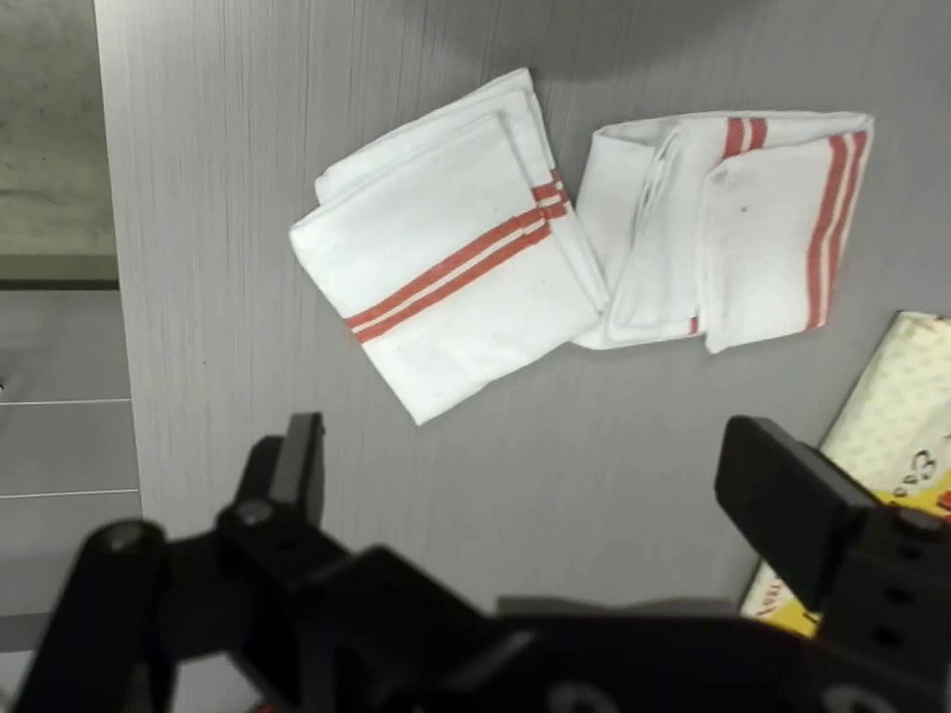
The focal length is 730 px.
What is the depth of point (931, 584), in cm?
9.4
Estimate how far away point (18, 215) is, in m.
1.282
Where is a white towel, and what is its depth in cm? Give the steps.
Pixel: (432, 258)
Edge pixels: (389, 169), (501, 376)
Apparent size = sqrt((501 - 389)^2 + (376 - 169)^2) = 235 px
Real size: about 15.8 cm
Depth = focal length * real size / apparent size = 730 * 15.8 / 235 = 49.1 cm
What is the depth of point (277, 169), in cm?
43.1
